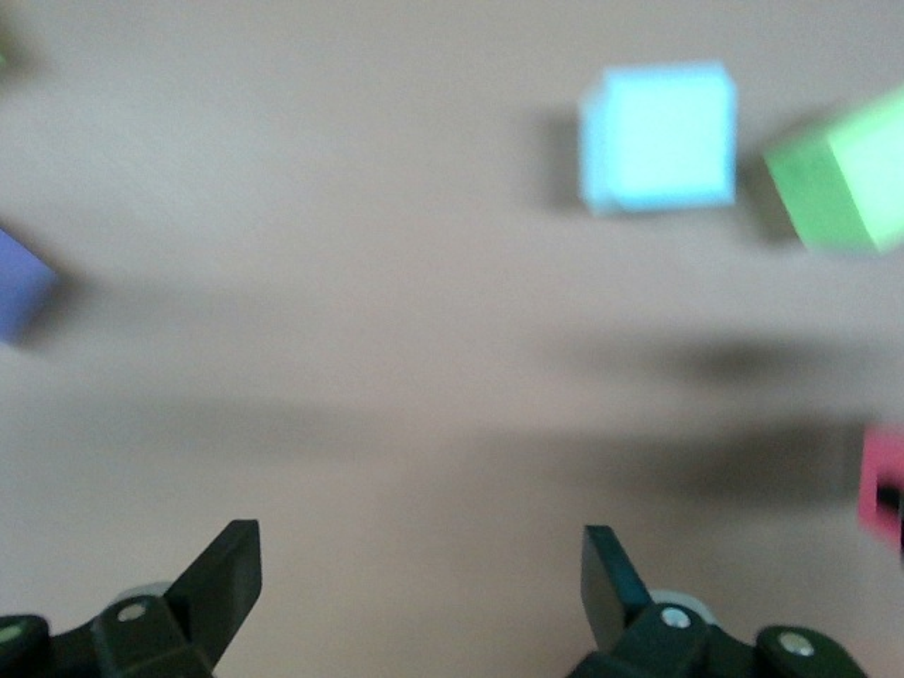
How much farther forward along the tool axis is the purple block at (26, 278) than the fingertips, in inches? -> Approximately 7 in
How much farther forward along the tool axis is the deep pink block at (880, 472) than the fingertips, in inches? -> Approximately 7 in
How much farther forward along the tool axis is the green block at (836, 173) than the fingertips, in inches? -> Approximately 5 in
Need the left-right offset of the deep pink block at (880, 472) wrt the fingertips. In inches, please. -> Right 11 in
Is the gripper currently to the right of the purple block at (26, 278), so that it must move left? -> Yes
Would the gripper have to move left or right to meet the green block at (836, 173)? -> Right
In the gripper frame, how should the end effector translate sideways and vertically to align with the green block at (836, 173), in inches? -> Right 8 in / up 5 in
